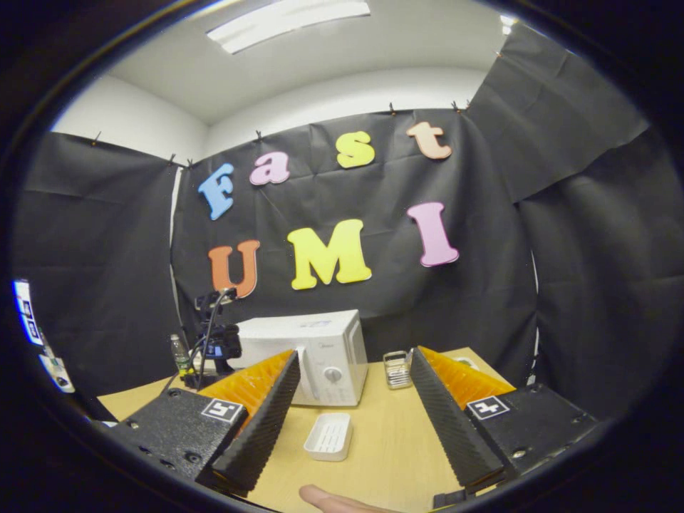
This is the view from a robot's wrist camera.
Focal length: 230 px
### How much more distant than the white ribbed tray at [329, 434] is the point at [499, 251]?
Approx. 0.508 meters.

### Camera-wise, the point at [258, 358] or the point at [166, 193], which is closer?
The point at [258, 358].

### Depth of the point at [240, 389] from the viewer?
Approx. 0.090 meters.

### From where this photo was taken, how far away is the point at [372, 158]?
Approx. 1.034 meters.

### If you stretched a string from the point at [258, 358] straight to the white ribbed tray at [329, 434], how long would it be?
Approx. 0.291 meters.

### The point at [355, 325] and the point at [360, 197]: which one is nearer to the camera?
The point at [355, 325].

